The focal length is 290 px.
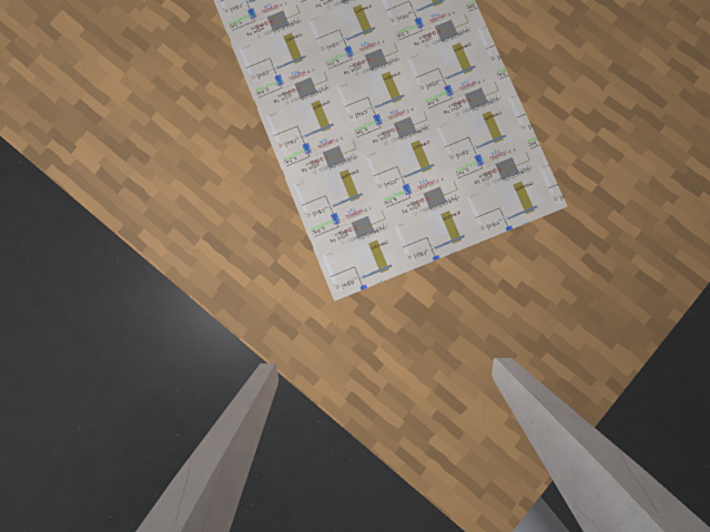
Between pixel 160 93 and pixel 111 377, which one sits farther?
pixel 111 377

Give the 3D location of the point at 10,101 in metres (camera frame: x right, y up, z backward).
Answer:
(-0.305, 0.146, -0.260)

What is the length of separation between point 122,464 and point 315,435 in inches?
25.68

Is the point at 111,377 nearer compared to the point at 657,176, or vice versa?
the point at 657,176

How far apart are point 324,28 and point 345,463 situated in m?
1.11

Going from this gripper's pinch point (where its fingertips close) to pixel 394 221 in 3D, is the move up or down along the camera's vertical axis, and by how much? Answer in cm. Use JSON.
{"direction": "up", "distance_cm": 8.4}

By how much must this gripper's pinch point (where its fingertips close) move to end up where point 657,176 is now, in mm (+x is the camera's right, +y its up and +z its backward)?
(238, 120, -114)

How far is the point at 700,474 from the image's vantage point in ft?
3.07

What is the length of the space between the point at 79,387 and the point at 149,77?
119.8 centimetres

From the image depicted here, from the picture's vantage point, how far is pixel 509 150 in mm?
248

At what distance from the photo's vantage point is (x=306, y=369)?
0.802 ft

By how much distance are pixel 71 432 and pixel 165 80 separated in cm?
129.3

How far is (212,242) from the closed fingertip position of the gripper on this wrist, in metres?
0.19

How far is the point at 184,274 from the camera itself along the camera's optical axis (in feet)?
0.82

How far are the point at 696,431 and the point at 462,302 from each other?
1323 mm

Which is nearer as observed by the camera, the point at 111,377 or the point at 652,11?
the point at 652,11

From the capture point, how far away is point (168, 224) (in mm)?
252

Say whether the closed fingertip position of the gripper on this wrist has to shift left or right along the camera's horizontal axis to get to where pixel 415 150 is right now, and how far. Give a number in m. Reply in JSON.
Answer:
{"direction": "right", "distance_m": 0.038}

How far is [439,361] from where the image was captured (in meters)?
0.24

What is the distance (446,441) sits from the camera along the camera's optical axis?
9.43 inches

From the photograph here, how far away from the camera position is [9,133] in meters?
0.26

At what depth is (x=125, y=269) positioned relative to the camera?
1006 mm

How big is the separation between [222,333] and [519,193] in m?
0.99

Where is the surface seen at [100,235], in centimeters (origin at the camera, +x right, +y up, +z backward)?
(-87.8, 10.5, -101.4)

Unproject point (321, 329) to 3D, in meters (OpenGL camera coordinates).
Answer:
(-0.028, -0.053, -0.246)
